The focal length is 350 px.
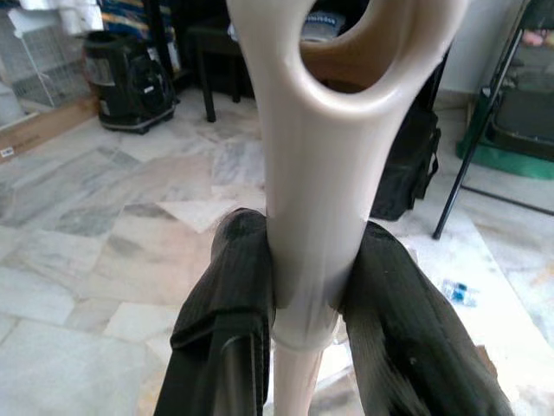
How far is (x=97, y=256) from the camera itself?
107.5cm

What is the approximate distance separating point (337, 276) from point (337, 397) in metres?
0.81

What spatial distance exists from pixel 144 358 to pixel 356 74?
935mm

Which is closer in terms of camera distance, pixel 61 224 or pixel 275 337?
pixel 275 337

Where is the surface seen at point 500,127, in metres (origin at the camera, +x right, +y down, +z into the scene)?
(0.559, -0.195, 0.891)

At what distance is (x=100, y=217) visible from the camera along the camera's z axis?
121.0 centimetres

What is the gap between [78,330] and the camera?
0.89 metres

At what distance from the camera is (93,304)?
3.111ft

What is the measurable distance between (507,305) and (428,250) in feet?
0.81

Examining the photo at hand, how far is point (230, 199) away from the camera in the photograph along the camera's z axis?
127.7 centimetres

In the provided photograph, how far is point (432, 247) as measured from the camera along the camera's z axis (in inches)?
43.26

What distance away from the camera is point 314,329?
0.319 feet

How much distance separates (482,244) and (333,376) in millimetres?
659

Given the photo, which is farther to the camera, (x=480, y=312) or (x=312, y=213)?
(x=480, y=312)

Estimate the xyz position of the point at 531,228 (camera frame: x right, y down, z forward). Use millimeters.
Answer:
(837, 78, 1169)

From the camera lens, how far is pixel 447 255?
1.08 meters

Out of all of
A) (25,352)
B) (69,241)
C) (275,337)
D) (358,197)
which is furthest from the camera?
(69,241)

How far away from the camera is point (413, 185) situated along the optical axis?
1.14m

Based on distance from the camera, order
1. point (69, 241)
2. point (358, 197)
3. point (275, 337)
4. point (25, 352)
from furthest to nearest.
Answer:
1. point (69, 241)
2. point (25, 352)
3. point (275, 337)
4. point (358, 197)

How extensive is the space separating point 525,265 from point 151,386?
1.08 m

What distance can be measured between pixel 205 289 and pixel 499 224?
4.417ft

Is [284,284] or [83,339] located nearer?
[284,284]

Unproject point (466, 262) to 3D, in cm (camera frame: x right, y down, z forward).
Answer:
(55.9, 17.1, 105.7)
